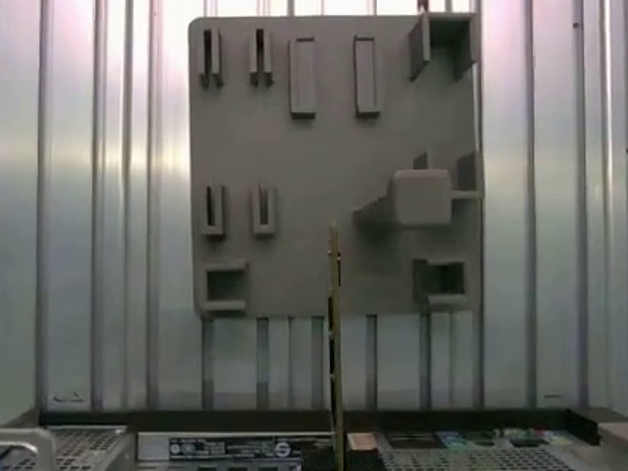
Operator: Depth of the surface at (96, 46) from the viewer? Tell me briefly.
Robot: In this image, the depth of the surface at (96, 46) is roughly 43.5 centimeters.
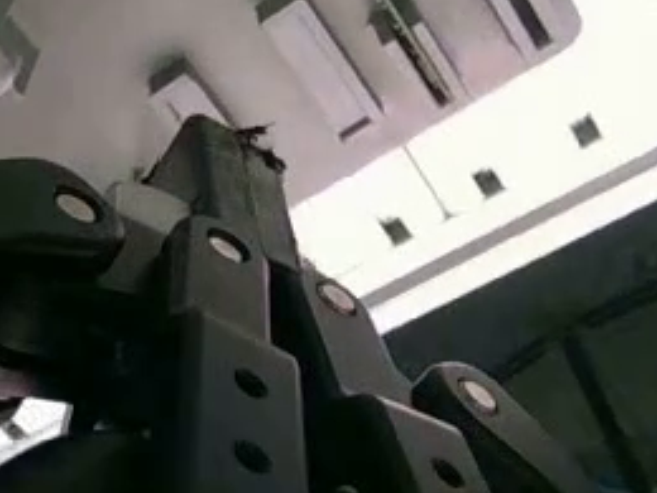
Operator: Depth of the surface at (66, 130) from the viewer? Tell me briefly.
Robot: In this image, the depth of the surface at (66, 130) is roughly 36.3 centimeters.
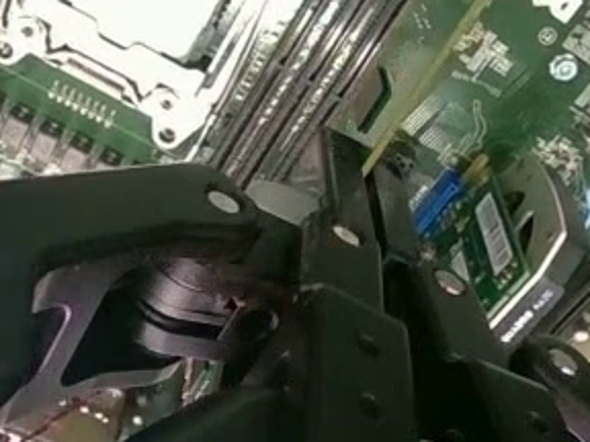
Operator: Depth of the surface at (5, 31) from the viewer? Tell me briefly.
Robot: In this image, the depth of the surface at (5, 31) is roughly 24.4 centimeters.
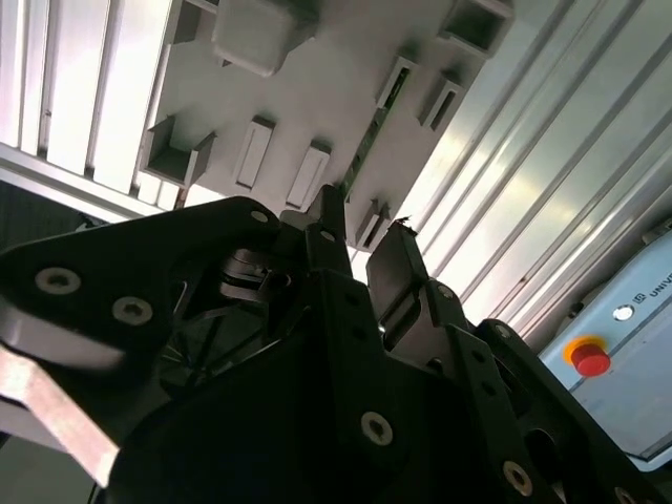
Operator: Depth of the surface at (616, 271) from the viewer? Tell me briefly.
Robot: In this image, the depth of the surface at (616, 271) is roughly 38.0 centimeters.
